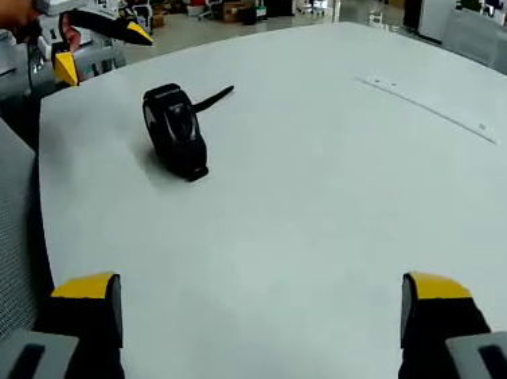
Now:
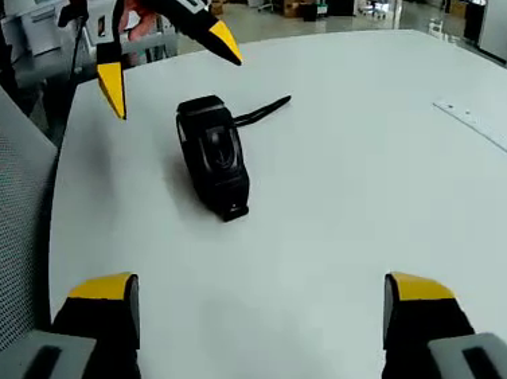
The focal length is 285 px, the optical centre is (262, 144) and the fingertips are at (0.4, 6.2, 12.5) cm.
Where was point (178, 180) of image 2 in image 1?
[146, 158]
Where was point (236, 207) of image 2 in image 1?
[198, 168]
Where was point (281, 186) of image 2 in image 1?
[238, 162]
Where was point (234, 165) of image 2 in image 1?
[193, 134]
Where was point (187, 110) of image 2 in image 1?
[153, 95]
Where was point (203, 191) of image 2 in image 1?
[169, 161]
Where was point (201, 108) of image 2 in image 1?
[163, 92]
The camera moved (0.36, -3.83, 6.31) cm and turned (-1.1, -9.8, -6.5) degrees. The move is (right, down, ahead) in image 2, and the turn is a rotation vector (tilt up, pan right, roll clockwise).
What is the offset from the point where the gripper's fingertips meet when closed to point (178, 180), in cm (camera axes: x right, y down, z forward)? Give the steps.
Same point in image 1: (146, 158)
Lens distortion: small
Without the rotation = (146, 158) rotated by (1.1, 9.8, 6.5) degrees = (199, 142)
Disparity in y = 142 - 180 = -38 px
Pixels from centre = 142 - 144 = -2 px
Depth = (focal length * move down - pixels from centre * move ahead) / disparity = (285 * (-3.83) - (-2) * 6.31) / (-38) = (-1091.55 - (-12.62)) / (-38) = -1078.93 / (-38) = 28.4 cm
Right of the camera ≈ -8.7 cm
Down from the camera ≈ 3.7 cm
From the fingertips = (right, down, depth) - fingertips = (-8.7, 3.7, 28.4) - (0.4, 6.2, 12.5) = (-9.1, -2.5, 15.9) cm
Would closing now pinch that exact spot? no
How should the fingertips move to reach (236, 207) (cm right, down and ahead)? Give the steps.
Same point in image 1: (198, 168)
Lens distortion: small
Without the rotation = (198, 168) rotated by (1.1, 9.8, 6.5) degrees = (246, 158)
Disparity in y = 158 - 207 = -49 px
Pixels from centre = 158 - 144 = 14 px
Depth = (focal length * move down - pixels from centre * move ahead) / disparity = (285 * (-3.83) - 14 * 6.31) / (-49) = (-1091.55 - 88.34) / (-49) = -1179.89 / (-49) = 24.1 cm
Right of the camera ≈ -2.3 cm
Down from the camera ≈ 5.5 cm
From the fingertips = (right, down, depth) - fingertips = (-2.3, 5.5, 24.1) - (0.4, 6.2, 12.5) = (-2.7, -0.7, 11.6) cm
Would closing now pinch that exact spot? no
